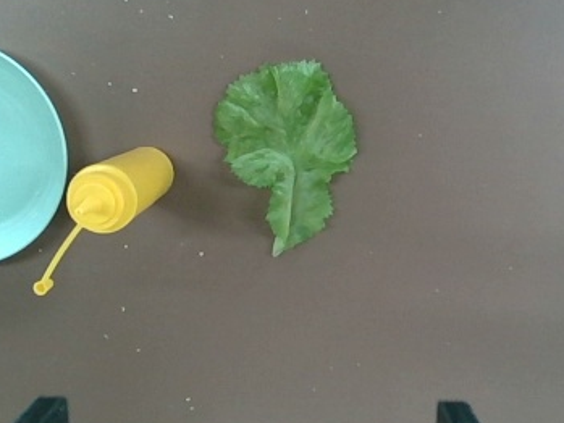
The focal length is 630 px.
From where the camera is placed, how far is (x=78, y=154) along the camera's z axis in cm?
56.3

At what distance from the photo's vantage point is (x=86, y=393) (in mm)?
611

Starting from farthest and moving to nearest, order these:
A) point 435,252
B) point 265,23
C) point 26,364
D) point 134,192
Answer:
point 26,364
point 435,252
point 265,23
point 134,192

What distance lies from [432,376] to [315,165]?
232mm

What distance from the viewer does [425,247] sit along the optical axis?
569mm

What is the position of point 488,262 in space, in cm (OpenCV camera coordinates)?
(19.0, 4.6, 56.9)

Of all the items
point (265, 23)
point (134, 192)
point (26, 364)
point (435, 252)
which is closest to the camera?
point (134, 192)

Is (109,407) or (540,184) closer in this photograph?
(540,184)

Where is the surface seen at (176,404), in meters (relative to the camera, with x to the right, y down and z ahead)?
(-0.101, 0.185, 0.610)

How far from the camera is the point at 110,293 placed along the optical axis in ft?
1.933

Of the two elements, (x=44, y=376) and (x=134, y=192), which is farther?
(x=44, y=376)

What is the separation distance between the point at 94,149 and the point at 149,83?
0.078 meters

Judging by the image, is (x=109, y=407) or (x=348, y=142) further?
(x=109, y=407)

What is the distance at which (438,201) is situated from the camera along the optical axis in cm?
56.0

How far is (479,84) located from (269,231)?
227 millimetres

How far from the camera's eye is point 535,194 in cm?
55.5

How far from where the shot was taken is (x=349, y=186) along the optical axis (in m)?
0.560

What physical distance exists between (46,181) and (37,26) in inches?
5.31

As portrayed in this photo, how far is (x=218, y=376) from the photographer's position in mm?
603

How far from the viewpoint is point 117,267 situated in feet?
1.915

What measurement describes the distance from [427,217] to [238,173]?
0.175 meters

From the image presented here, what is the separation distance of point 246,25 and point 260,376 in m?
0.325

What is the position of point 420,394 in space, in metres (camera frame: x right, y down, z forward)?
(0.133, 0.175, 0.599)
